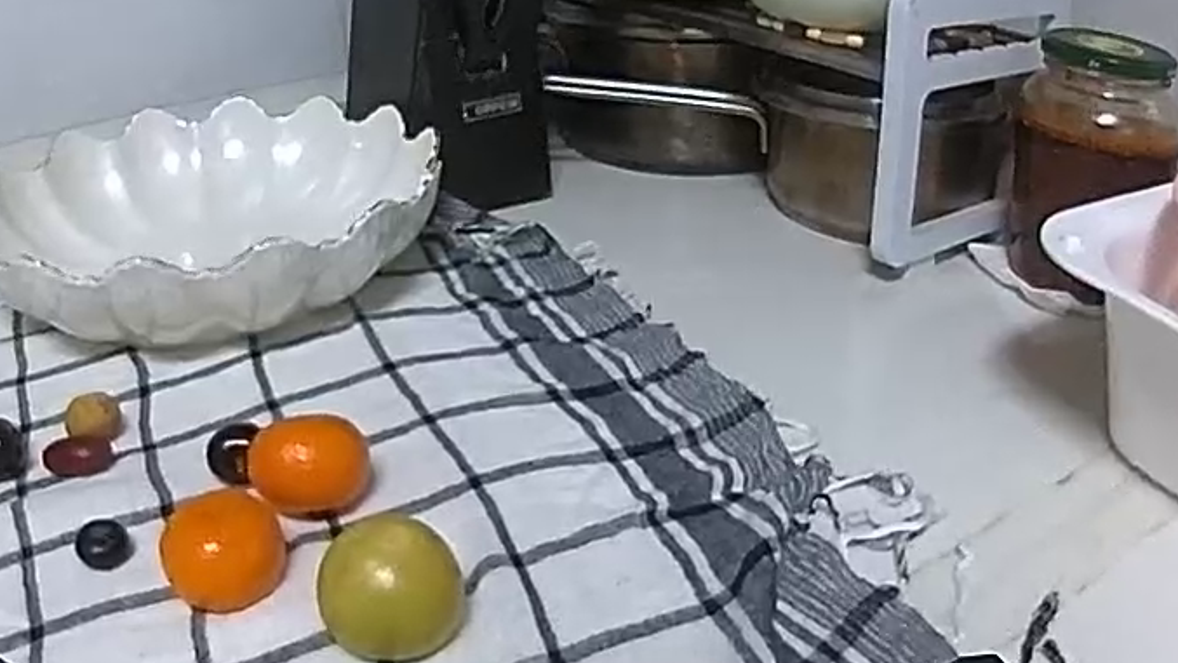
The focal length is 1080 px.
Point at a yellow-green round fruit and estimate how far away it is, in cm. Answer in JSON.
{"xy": [390, 589], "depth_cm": 33.3}
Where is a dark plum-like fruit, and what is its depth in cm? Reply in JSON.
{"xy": [230, 451], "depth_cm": 43.3}
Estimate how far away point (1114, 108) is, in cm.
50.2
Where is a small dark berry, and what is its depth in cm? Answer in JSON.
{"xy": [103, 545], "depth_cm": 39.2}
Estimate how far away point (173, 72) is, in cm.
75.3
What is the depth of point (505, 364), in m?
0.519
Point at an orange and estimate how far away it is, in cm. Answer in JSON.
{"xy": [220, 550], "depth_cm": 36.0}
